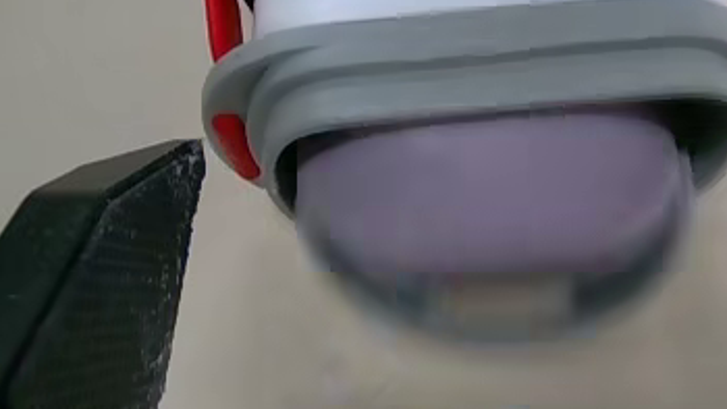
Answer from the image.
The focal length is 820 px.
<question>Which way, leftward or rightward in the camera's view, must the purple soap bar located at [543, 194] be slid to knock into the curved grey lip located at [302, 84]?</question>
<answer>leftward</answer>
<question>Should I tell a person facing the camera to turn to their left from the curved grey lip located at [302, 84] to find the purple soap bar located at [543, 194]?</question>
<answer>yes</answer>
